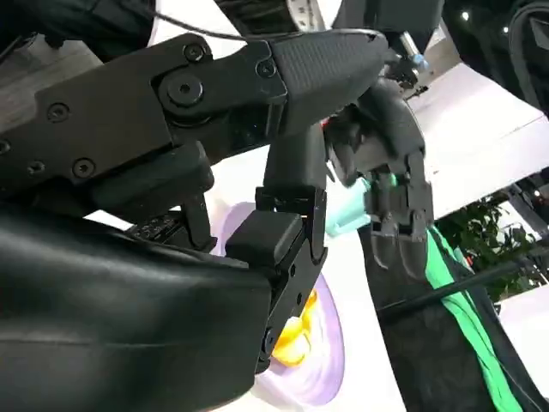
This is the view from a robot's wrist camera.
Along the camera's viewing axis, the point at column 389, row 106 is 20.5 cm out.
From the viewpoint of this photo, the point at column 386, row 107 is 20.5 cm away.
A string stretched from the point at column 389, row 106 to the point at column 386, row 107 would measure 0.2 cm.
